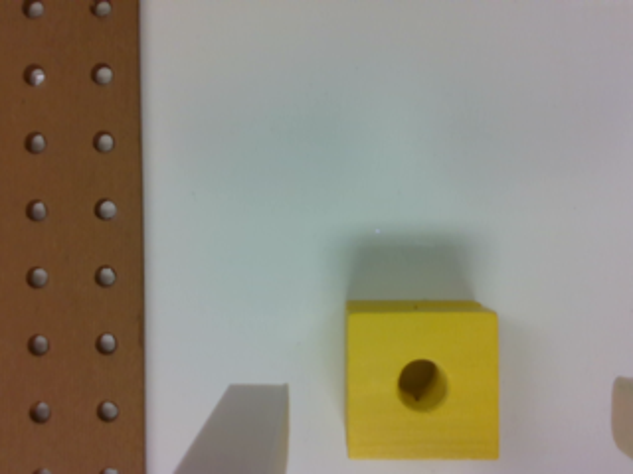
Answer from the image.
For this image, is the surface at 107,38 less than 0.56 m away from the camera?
yep

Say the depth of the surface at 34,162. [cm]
Around 22.9 cm.

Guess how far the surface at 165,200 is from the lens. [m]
I'd estimate 0.231 m.

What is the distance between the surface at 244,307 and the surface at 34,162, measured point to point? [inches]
3.8 in or so.

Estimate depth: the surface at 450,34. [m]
Close to 0.230 m.

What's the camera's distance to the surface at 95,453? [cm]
23.1 cm or so.

